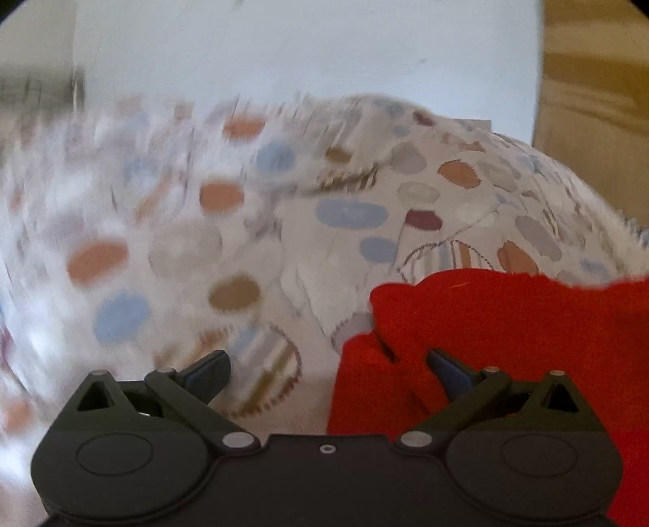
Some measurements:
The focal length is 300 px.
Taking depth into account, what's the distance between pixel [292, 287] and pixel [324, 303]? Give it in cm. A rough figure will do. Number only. 3
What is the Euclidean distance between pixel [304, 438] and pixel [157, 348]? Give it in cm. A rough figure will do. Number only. 14
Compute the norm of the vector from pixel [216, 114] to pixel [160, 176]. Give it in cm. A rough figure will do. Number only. 15
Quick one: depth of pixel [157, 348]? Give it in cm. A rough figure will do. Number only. 16
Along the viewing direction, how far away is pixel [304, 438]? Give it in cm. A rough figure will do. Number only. 6
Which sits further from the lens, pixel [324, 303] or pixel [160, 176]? pixel [160, 176]
